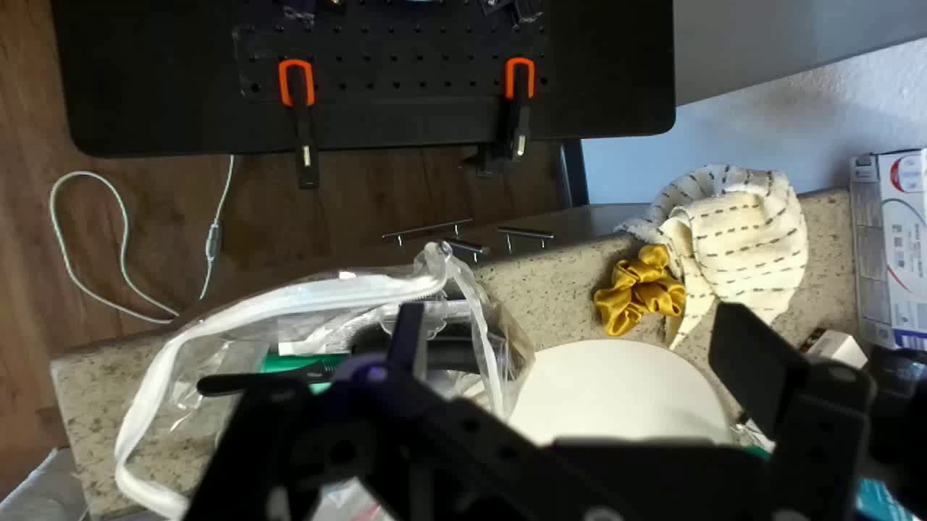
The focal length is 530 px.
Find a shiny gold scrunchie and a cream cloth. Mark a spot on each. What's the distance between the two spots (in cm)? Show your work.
Shiny gold scrunchie: pixel (636, 291), depth: about 54.4 cm
Cream cloth: pixel (752, 239), depth: about 54.4 cm
Offset across the image: about 13.0 cm
Depth offset = 54.4 - 54.4 = 0.0 cm
Straight-line distance = sqrt(offset across the image^2 + depth offset^2) = sqrt(13.0^2 + 0.0^2) = 13.0 cm
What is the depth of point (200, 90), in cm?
46.8
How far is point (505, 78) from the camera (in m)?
0.53
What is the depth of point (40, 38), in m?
1.09
